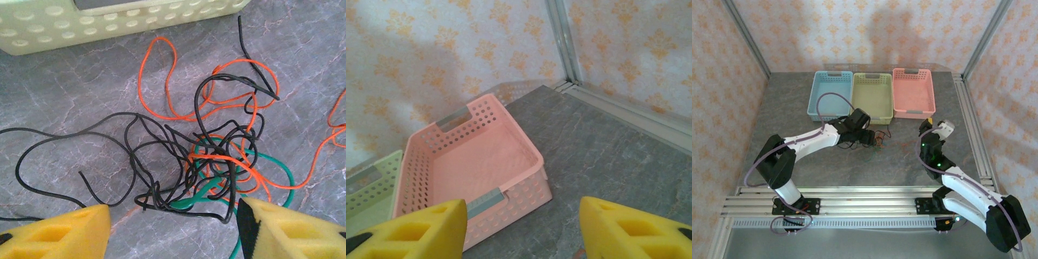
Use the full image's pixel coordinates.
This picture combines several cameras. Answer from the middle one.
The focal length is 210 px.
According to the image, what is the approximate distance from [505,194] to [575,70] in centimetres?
47.6

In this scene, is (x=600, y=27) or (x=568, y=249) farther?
(x=600, y=27)

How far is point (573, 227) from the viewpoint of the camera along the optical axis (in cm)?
26.6

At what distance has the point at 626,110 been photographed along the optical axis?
1.431 ft

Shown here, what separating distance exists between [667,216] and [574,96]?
1.184 ft

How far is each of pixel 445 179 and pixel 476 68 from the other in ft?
0.92

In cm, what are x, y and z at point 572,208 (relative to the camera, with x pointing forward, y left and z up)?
(28.7, -7.0, -11.0)

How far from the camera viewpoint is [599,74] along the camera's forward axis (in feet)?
1.78

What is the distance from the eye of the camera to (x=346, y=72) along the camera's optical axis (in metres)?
0.43

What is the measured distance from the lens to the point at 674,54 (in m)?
0.34

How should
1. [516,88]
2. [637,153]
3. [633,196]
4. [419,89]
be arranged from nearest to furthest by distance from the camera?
1. [633,196]
2. [637,153]
3. [419,89]
4. [516,88]

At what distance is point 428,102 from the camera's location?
20.51 inches

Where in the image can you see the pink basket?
(524, 156)

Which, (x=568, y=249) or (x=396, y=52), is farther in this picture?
(x=396, y=52)

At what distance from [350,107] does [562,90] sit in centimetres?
51.0

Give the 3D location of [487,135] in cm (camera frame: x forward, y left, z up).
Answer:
(50.4, 8.1, -1.8)

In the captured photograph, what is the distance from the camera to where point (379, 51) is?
441 millimetres

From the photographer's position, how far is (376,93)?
0.47 metres
